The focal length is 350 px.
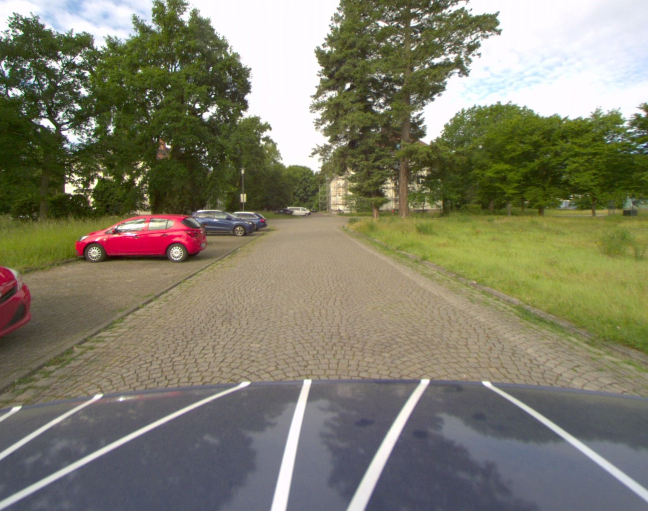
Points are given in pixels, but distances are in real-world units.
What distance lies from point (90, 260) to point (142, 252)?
1.58 meters

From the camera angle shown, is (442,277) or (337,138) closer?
(442,277)

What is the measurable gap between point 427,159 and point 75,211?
35913 millimetres

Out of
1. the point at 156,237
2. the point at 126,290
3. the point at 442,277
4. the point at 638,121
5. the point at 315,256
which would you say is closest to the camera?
the point at 126,290

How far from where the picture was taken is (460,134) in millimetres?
53866

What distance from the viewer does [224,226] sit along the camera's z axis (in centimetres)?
2058

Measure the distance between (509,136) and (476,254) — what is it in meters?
32.2

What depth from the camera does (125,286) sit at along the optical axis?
26.3 ft

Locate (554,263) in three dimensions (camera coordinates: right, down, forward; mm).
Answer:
(5995, 153, 9514)

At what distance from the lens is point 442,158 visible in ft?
90.7

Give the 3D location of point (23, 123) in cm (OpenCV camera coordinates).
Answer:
(-2065, -897, 2192)

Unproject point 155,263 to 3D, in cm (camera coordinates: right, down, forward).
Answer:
(-548, 24, 1114)

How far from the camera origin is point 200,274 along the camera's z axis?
9.41 meters

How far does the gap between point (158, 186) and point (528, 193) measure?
127 feet

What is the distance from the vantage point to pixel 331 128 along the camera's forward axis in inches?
1302

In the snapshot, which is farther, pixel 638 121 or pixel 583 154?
pixel 583 154

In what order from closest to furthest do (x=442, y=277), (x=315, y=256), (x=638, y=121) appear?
(x=442, y=277)
(x=315, y=256)
(x=638, y=121)

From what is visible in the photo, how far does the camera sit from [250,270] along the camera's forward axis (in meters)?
9.59

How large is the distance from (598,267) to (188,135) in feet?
117

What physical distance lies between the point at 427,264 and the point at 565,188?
120ft

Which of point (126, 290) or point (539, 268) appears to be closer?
point (126, 290)

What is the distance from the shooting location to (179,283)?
823 centimetres

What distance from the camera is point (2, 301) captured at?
13.5 ft
